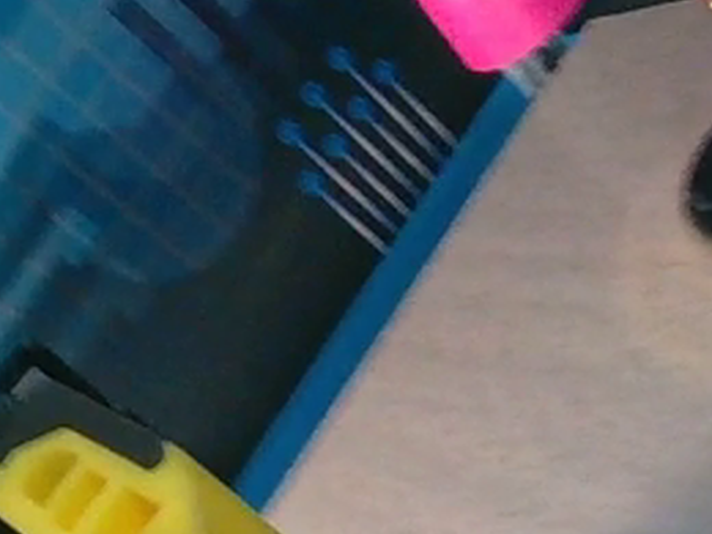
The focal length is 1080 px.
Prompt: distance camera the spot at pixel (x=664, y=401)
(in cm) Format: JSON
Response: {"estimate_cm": 61.0}

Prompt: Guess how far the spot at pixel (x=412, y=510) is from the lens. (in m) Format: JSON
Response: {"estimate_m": 0.686}

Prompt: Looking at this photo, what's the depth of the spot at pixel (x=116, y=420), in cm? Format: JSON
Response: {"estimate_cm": 17.5}

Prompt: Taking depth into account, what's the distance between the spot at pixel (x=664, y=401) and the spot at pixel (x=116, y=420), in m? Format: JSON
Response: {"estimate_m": 0.482}

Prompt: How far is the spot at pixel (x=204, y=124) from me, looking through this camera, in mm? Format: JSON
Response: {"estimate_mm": 838}

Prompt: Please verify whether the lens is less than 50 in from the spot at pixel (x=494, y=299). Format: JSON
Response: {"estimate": true}

